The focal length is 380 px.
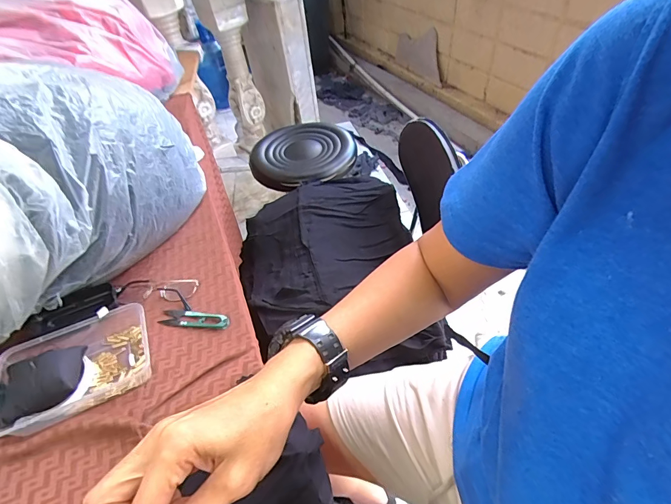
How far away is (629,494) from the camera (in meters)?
0.229

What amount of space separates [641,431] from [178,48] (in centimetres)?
142.2

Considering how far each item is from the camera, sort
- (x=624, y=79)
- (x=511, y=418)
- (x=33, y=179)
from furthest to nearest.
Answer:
(x=33, y=179) → (x=511, y=418) → (x=624, y=79)

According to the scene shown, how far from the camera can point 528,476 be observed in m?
0.288

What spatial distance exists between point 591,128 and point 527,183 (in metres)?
0.053

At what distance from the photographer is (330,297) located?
2.055 feet

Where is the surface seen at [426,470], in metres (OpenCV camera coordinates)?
(0.112, 0.269, 0.466)

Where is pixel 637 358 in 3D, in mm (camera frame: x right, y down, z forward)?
(180, 63, 225)

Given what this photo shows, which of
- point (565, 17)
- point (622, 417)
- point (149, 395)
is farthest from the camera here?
point (565, 17)

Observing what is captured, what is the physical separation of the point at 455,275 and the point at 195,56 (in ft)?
4.011

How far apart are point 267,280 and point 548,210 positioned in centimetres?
52.5

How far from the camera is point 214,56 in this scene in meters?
2.303

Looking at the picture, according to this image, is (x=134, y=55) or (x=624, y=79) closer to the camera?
(x=624, y=79)

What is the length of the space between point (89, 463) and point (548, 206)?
50.7 centimetres

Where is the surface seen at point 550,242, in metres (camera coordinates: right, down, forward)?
(0.139, -0.006, 0.245)

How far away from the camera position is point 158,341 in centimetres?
51.3

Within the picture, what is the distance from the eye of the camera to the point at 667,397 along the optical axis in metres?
0.206

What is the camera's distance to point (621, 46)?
0.642ft

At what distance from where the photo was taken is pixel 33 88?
1.518 ft

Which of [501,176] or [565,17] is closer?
[501,176]

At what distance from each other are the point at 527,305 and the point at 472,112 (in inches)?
74.62

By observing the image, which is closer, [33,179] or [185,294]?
[33,179]

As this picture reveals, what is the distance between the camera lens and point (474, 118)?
189.7cm
